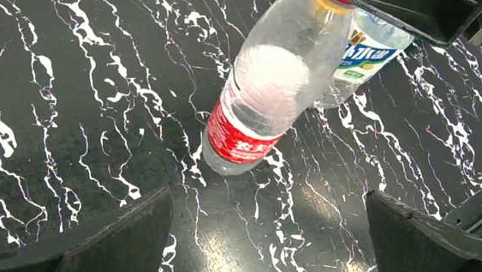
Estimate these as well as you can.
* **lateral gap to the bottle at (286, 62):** right by 1.0 centimetres
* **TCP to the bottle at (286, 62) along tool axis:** 8.9 centimetres
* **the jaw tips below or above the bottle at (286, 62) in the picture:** below
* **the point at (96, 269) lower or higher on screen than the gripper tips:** lower
